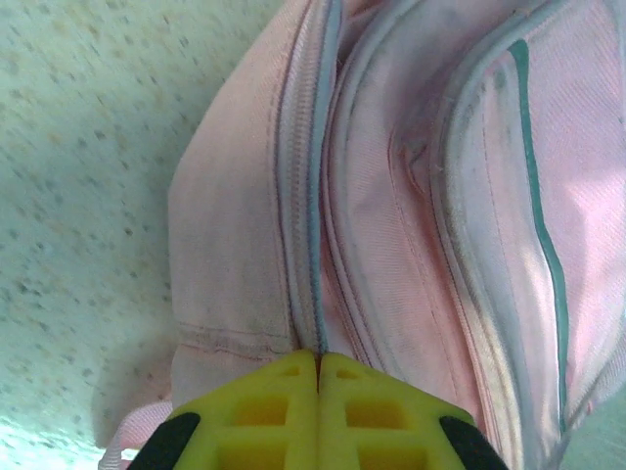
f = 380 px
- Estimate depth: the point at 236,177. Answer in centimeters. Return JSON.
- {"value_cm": 10.8}
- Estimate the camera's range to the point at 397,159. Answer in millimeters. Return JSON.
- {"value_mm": 157}
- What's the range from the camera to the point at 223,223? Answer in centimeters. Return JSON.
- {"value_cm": 11.3}
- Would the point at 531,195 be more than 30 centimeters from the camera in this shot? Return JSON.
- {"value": false}
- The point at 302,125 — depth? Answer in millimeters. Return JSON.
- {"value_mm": 94}
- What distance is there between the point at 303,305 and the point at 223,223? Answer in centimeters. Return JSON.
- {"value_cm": 3.7}
